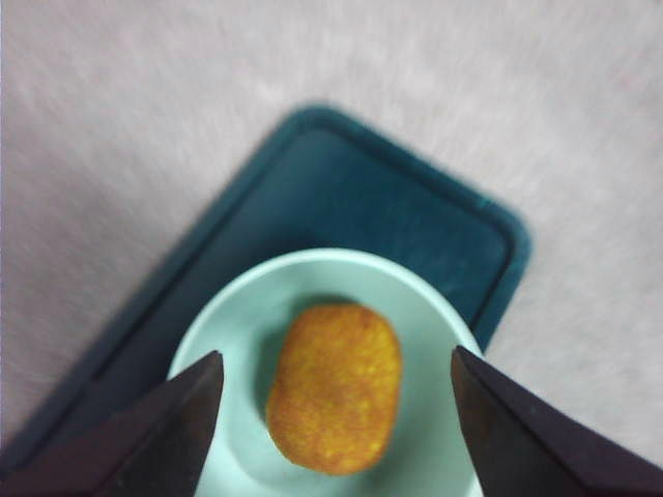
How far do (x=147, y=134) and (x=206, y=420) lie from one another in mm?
210

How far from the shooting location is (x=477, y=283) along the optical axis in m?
0.255

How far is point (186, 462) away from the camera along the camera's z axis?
100 millimetres

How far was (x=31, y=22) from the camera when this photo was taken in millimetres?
292

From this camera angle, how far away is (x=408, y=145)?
0.935ft

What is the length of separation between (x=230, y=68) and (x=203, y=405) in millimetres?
241

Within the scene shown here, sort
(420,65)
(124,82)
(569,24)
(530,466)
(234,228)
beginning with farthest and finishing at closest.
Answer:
(569,24) → (420,65) → (124,82) → (234,228) → (530,466)

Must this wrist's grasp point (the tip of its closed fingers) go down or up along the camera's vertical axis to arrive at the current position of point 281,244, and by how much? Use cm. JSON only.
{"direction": "up", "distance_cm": 3.2}

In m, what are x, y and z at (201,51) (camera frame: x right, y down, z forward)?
(-0.086, -0.124, 0.296)

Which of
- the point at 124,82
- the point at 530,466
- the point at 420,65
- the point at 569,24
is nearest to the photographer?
the point at 530,466

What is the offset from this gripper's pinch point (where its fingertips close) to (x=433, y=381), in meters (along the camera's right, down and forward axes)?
(0.040, 0.028, 0.083)

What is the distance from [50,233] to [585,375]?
289 mm

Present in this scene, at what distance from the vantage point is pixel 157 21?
0.987 ft

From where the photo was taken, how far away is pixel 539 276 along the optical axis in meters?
0.264

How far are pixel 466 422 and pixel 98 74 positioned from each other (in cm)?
28.5

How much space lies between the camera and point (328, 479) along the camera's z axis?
0.712 feet

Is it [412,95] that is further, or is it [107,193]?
[412,95]

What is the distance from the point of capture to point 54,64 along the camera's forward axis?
0.925 ft

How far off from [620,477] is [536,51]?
0.318m

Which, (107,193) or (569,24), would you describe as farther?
(569,24)

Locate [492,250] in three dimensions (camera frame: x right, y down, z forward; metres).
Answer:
(0.086, 0.001, 0.263)

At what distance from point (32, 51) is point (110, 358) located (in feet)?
0.648

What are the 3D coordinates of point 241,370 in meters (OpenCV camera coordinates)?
(-0.047, 0.058, 0.225)

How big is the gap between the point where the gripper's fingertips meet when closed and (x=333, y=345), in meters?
0.074

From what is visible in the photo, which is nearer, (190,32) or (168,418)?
(168,418)

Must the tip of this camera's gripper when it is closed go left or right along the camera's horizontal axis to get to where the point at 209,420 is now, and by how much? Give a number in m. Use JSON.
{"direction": "left", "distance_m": 0.031}

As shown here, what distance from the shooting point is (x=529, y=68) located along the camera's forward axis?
12.41 inches
